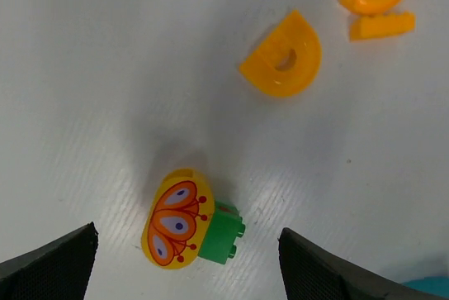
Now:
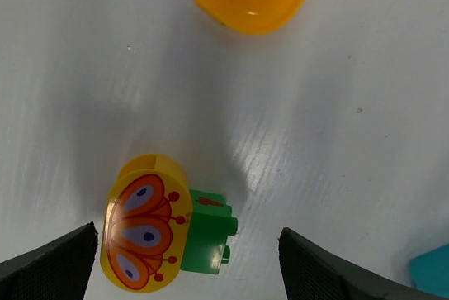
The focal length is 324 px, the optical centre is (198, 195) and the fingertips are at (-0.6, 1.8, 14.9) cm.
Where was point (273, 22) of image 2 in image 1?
[291, 90]
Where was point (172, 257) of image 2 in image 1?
[193, 244]
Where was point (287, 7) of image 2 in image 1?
[302, 82]
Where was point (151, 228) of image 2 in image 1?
[182, 220]
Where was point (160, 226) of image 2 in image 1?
[189, 219]
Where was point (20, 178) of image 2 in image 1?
[93, 171]
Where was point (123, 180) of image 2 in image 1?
[168, 182]
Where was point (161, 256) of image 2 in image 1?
[185, 242]
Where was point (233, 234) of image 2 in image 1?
[241, 236]
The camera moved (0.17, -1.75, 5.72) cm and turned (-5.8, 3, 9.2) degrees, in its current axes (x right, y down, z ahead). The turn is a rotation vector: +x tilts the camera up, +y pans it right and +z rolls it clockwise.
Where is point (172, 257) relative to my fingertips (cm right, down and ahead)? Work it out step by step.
In image 1: (193, 244)
Lens distortion: small
Without the rotation = (193, 244) rotated by (5.8, -3, -9.2) degrees = (181, 213)
Disparity in y = 213 - 257 = -44 px
Pixels from centre = 213 - 195 = 18 px
Depth = (focal length * move down - pixels from centre * move ahead) / disparity = (324 * (-1.75) - 18 * 5.72) / (-44) = (-567 - 102.96) / (-44) = -669.96 / (-44) = 15.2 cm
Right of the camera = (x - centre x) * depth / focal length = (172 - 198) * 15.2 / 324 = -1.2 cm
Down from the camera = (y - centre y) * depth / focal length = (257 - 195) * 15.2 / 324 = 2.9 cm
From the fingertips = (right, down, depth) - fingertips = (-1.2, 2.9, 15.2) - (-0.6, 1.8, 14.9) = (-0.6, 1.1, 0.3) cm
Between the fingers? yes
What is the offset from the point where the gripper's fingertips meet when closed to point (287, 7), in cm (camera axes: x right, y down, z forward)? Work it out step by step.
In image 1: (302, 82)
Lens distortion: small, but there's too little parallax to triangulate reliably
Depth by eye ≈ 14.2 cm
Right of the camera = (x - centre x) * depth / focal length = (287 - 198) * 14.2 / 324 = 3.9 cm
Down from the camera = (y - centre y) * depth / focal length = (7 - 195) * 14.2 / 324 = -8.2 cm
From the fingertips = (right, down, depth) - fingertips = (3.9, -8.2, 14.2) - (-0.6, 1.8, 14.9) = (4.5, -10.0, -0.7) cm
Between the fingers? no
